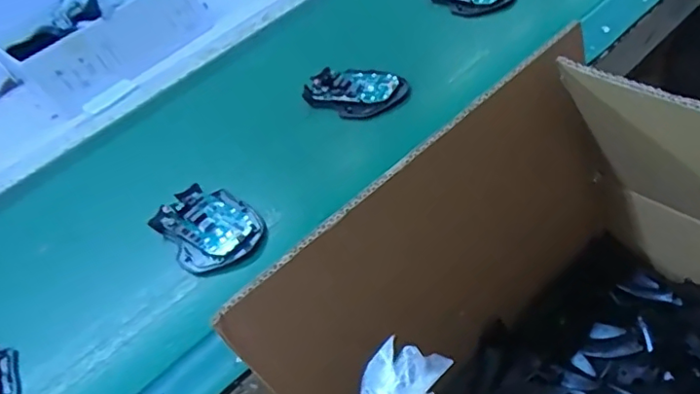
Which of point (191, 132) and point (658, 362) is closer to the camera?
point (658, 362)

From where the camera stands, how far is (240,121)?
69.1cm

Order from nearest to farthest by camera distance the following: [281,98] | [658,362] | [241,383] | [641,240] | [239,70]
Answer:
[241,383] < [658,362] < [641,240] < [281,98] < [239,70]

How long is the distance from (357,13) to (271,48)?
0.13 metres

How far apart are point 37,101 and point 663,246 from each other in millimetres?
888

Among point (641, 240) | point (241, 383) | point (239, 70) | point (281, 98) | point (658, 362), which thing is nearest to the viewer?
point (241, 383)

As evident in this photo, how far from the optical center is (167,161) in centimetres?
67.4

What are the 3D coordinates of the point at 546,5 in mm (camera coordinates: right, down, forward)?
(216, -210, 578)

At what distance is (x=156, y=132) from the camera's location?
2.295 ft

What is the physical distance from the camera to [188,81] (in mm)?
761

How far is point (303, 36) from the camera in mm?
746

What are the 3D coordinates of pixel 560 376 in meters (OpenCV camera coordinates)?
(0.195, 0.166, 0.497)

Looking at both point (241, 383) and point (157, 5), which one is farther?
point (157, 5)

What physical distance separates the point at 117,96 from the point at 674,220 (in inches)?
27.87

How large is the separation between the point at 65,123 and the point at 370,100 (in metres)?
0.49

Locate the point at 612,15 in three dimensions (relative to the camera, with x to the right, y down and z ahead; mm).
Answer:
(267, -185, 529)

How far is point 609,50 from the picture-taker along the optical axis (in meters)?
0.50

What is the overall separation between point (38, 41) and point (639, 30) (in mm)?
773

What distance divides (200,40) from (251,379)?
0.60 meters

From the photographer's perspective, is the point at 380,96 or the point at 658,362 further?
the point at 380,96

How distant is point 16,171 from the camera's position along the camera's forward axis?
0.76 meters

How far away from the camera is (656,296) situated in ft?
1.64

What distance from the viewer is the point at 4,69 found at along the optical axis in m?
0.91
